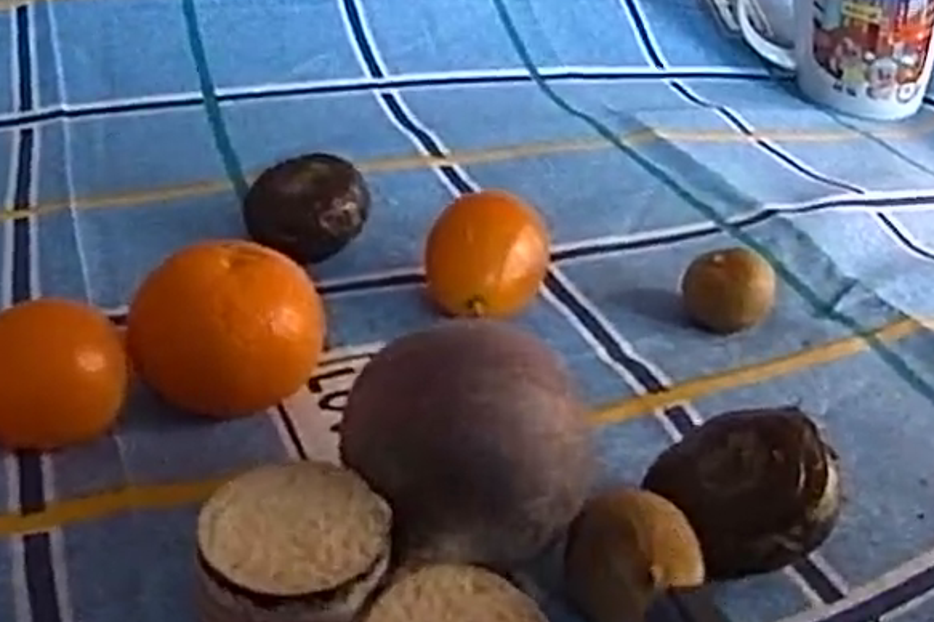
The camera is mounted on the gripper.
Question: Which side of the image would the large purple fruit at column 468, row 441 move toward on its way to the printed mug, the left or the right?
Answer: Right.

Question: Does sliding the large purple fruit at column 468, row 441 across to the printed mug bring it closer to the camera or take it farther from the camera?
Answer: Farther.

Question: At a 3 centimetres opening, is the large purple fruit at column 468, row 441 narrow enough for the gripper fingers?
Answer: No.

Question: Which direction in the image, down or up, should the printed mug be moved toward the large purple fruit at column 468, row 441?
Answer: Down.

